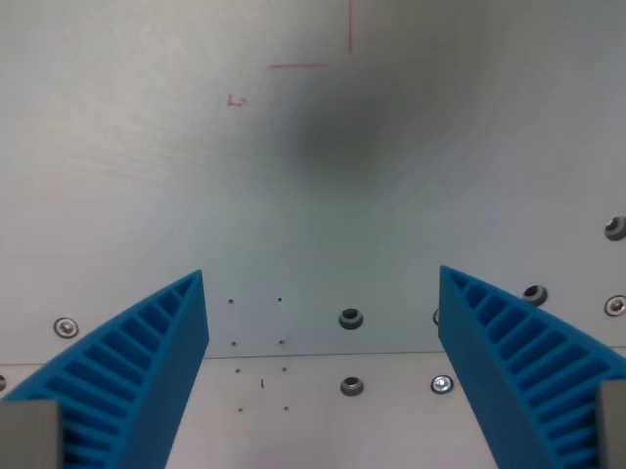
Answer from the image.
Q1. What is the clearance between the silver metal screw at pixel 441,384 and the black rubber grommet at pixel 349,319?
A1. approx. 7.6 centimeters

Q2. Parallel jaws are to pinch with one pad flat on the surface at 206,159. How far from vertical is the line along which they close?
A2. approx. 0 deg

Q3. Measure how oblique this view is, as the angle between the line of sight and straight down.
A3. approx. 22 deg

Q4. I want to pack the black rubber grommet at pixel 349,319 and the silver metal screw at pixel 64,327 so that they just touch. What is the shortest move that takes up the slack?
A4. approx. 19.4 centimeters

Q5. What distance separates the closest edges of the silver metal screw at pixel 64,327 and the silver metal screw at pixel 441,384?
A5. approx. 27.1 centimeters

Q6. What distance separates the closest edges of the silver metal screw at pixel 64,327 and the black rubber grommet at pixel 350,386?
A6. approx. 20.2 centimeters

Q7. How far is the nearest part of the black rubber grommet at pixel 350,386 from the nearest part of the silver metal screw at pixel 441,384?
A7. approx. 5.3 centimeters

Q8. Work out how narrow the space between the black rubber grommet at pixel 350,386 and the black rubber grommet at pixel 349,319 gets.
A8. approx. 4.4 centimeters

